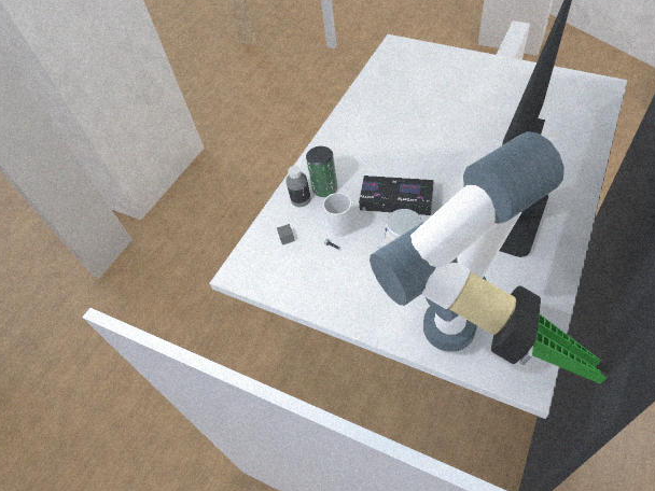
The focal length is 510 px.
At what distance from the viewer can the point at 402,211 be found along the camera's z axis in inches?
41.78

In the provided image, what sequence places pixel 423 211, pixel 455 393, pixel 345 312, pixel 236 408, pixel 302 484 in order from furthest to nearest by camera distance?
pixel 455 393, pixel 302 484, pixel 423 211, pixel 345 312, pixel 236 408

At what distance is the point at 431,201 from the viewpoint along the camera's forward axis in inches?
48.12

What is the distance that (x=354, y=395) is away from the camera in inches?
74.16

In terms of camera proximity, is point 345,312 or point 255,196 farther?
point 255,196

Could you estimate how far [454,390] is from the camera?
184.9 cm

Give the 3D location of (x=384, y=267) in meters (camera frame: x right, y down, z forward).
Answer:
(0.075, 0.029, 0.674)

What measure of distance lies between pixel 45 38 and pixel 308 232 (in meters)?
1.27

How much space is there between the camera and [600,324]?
1178 millimetres

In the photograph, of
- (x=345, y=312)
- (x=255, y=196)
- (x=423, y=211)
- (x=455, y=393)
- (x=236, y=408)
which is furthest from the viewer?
(x=255, y=196)

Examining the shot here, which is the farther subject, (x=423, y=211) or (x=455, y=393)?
(x=455, y=393)

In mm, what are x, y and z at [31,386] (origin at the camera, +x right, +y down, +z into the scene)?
(-1140, 543, 2065)

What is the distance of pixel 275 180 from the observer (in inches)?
101.66

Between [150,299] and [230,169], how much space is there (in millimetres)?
793

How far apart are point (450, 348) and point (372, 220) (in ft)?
1.26

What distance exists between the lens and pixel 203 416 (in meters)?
1.17

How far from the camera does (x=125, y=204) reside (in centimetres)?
245.0

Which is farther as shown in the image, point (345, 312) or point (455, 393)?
point (455, 393)

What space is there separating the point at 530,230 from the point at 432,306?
38.1cm

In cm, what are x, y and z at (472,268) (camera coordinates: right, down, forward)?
(22.5, 3.6, 78.6)

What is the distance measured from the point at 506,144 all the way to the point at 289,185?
0.71 metres

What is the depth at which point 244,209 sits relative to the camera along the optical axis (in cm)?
248.9

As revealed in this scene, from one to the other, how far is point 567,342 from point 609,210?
1.15 metres
